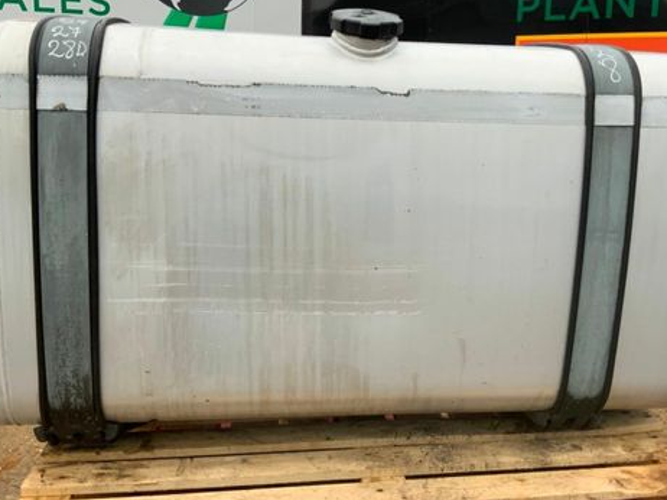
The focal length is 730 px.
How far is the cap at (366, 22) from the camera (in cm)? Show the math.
Edge pixels: (330, 20), (403, 28)
Real size ≈ 12.5 cm
Size in the image = √((403 - 330)² + (28 - 20)²) = 73 px
Depth = focal length · real size / size in the image = 730 · 12.5 / 73 = 125.0 cm
